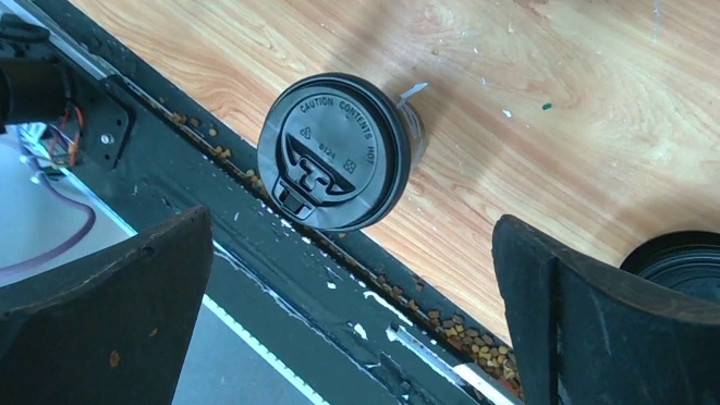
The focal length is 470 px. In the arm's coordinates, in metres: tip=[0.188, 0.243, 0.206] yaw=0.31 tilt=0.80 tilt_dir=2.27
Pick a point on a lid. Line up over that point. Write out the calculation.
Lid: pixel (334, 139)
Where the gripper would land: (466, 147)
Gap right in the picture ≈ -0.052 m
Gap up in the picture ≈ 0.015 m
Picture right, in the arm's axes = (cos(yaw), sin(yaw)) = (cos(0.31), sin(0.31)) = (0.952, 0.305)
Picture up, in the arm's axes = (-sin(yaw), cos(yaw)) = (-0.305, 0.952)
Move = gap right · picture right + gap up · picture up = -0.052 · (0.952, 0.305) + 0.015 · (-0.305, 0.952) = (-0.054, -0.002) m
Goal = tip + move = (0.188, 0.243) + (-0.054, -0.002) = (0.134, 0.241) m
Length of the move = √((-0.054)² + (-0.002)²) = 0.054 m
Lined up already (within 0.02 m)? 0.054 ≥ 0.02, so no
